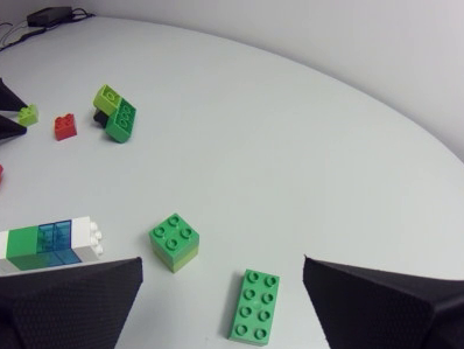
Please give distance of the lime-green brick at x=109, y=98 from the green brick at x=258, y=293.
about 299 mm
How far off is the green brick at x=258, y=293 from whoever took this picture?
about 215 mm
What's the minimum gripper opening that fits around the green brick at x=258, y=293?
about 29 mm
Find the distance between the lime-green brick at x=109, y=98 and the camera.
about 314 mm
